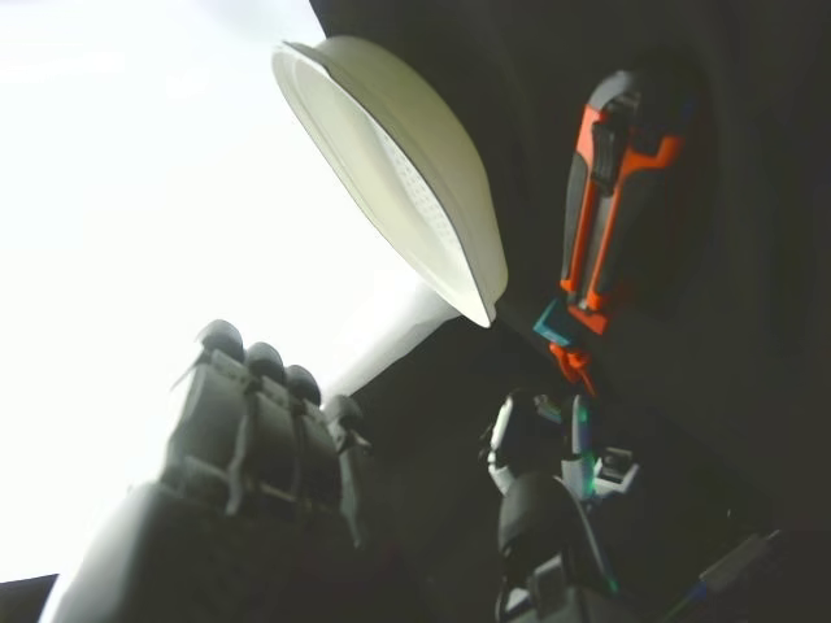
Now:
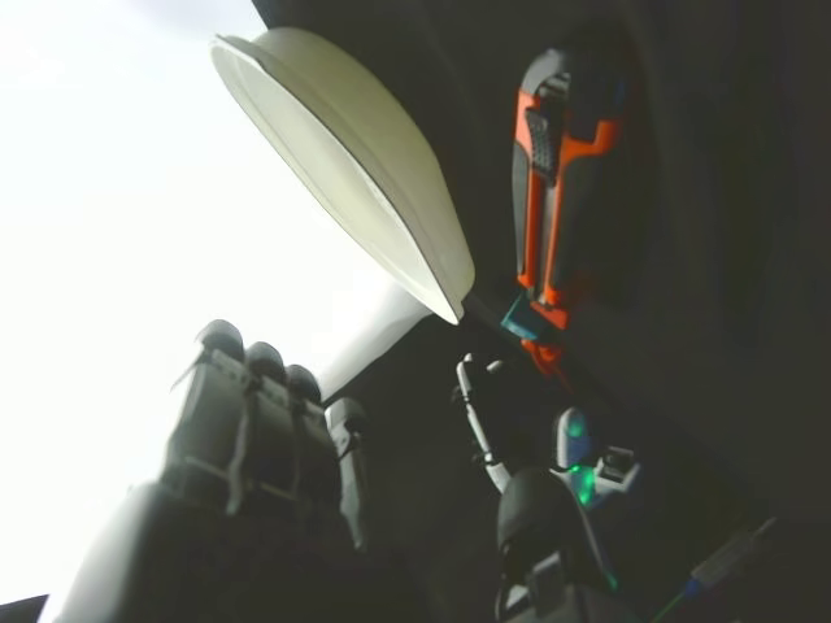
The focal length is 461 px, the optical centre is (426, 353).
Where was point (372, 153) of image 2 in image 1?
[426, 157]
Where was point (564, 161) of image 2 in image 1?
[624, 172]
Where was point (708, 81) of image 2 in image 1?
[774, 103]
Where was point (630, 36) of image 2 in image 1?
[700, 60]
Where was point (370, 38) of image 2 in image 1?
[431, 48]
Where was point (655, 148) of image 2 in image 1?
[713, 164]
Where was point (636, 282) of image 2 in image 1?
[678, 290]
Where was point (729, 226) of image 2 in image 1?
[779, 239]
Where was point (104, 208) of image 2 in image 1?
[151, 199]
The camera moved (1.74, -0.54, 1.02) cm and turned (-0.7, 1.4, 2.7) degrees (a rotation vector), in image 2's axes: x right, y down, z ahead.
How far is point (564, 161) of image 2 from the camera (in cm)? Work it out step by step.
Match in image 1: (624, 172)
Lens distortion: too large to triangulate
Estimated depth ≈ 14.3 cm
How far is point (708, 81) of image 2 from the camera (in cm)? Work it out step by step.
Match in image 1: (774, 103)
Lens distortion: too large to triangulate
Estimated depth ≈ 10.4 cm
